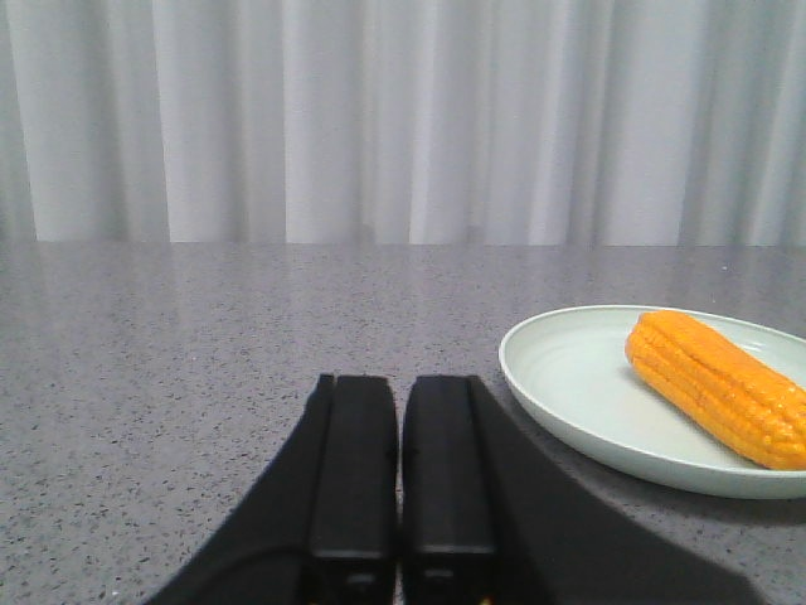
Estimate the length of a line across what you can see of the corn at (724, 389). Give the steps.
Real span ≈ 4.3 cm
Edge pixels: (701, 425), (748, 354)
Span in the image = sqrt((748 - 701)^2 + (425 - 354)^2) = 85 px
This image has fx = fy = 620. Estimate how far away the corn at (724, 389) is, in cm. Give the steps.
Depth = focal length * real span / span in the image = 620 * 4.3 / 85 = 31.4 cm
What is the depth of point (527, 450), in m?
0.087
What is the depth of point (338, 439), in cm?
9.3
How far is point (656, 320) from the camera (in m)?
0.359
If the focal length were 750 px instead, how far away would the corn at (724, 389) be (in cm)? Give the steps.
Depth = focal length * real span / span in the image = 750 * 4.3 / 85 = 37.9 cm
